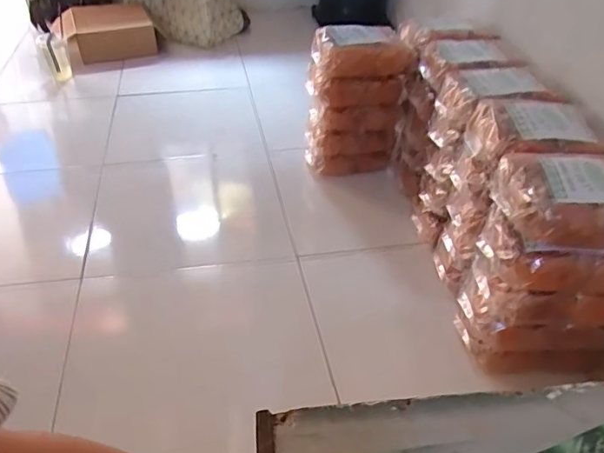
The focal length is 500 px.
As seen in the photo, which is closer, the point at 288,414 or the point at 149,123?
the point at 288,414

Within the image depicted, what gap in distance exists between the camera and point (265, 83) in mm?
1591

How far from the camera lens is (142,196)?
3.824ft

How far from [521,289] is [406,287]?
11.71 inches

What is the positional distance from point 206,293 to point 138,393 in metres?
0.235

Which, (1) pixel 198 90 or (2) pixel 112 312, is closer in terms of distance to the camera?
(2) pixel 112 312

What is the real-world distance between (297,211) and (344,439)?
2.436 feet

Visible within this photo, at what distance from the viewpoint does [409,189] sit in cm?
111.4

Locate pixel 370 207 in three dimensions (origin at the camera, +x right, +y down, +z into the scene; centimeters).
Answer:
(15.2, -4.0, 114.8)

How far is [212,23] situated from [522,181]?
4.907 ft

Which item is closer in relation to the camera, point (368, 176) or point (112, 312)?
point (112, 312)

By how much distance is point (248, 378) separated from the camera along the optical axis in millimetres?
936

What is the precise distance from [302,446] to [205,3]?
162.8cm

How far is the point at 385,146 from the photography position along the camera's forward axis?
3.773 ft

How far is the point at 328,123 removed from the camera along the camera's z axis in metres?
1.077

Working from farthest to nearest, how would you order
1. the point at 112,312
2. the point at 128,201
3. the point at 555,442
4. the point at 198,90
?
the point at 198,90 > the point at 128,201 > the point at 112,312 > the point at 555,442

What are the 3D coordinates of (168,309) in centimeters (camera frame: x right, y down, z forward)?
(-25.6, 15.9, 91.9)

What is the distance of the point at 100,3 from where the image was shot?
1999 mm

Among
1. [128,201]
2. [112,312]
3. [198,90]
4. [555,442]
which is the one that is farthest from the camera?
[198,90]

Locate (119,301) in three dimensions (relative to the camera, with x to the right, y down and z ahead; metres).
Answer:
(-0.344, 0.141, 0.903)

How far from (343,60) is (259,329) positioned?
1.760ft

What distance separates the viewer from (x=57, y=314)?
2.908 feet

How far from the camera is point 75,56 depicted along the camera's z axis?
1.834 m
